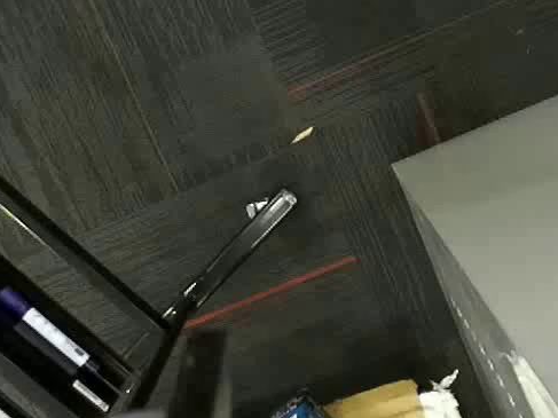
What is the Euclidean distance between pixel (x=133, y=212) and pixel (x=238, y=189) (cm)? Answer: 17.8 centimeters
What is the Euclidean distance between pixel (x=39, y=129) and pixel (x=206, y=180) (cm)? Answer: 27.9 centimeters
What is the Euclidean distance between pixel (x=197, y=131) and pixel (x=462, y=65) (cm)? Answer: 42.8 centimeters
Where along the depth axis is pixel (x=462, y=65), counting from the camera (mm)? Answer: 1322 millimeters
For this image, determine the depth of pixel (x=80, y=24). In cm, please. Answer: 133.8 centimeters
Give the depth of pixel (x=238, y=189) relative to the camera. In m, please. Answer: 1.371 meters
